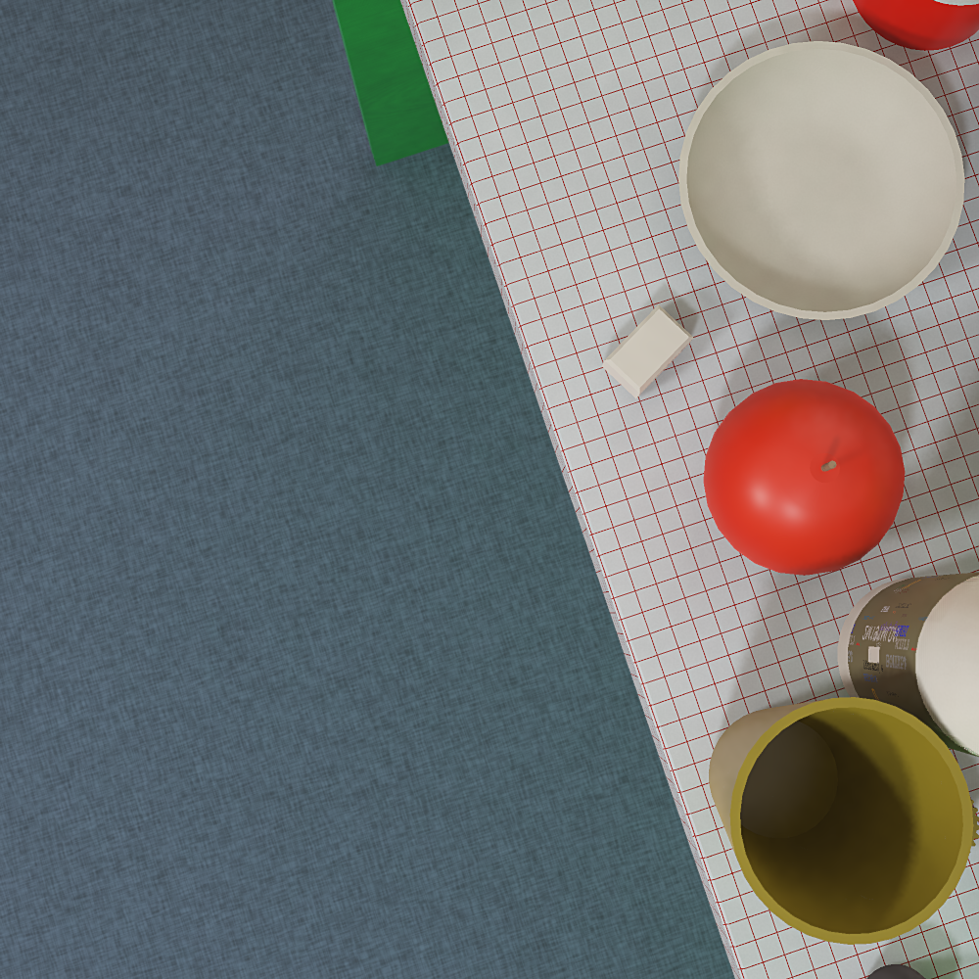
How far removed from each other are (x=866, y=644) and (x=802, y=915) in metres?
0.107

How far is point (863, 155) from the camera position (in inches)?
20.55

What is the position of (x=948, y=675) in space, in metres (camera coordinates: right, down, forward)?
(0.134, 0.054, 0.394)

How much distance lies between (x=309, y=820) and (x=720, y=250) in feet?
3.260

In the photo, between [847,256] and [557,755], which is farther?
[557,755]

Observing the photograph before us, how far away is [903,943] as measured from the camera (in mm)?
499

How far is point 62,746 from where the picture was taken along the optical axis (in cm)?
137.2

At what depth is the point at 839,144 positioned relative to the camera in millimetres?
522

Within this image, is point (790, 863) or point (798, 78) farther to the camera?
point (798, 78)

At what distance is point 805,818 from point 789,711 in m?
0.110

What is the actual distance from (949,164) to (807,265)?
62mm

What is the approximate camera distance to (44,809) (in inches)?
53.80

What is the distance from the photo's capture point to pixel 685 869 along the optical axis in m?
1.361

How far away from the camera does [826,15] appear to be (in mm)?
531

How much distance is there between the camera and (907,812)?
438 millimetres

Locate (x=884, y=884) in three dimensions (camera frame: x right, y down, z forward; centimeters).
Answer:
(12.4, 12.4, 42.5)

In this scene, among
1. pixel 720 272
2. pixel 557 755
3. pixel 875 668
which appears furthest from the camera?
pixel 557 755
